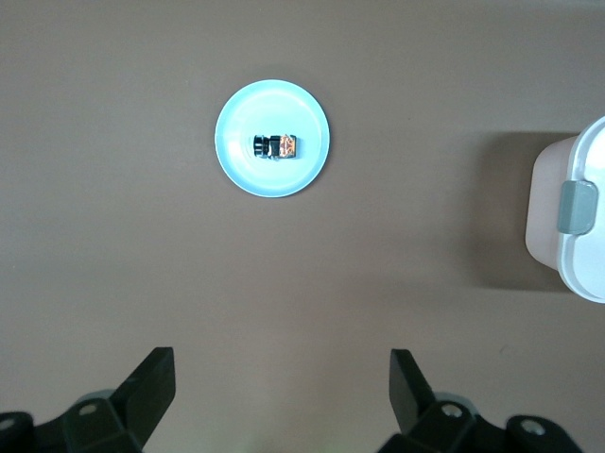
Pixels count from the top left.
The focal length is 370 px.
the point at (573, 159) camera depth	442 mm
depth reading for the point at (25, 290)	667 mm
the point at (87, 267) depth (from camera)	654 mm
camera depth of the point at (501, 131)	580 mm
distance camera to the point at (274, 238)	626 mm
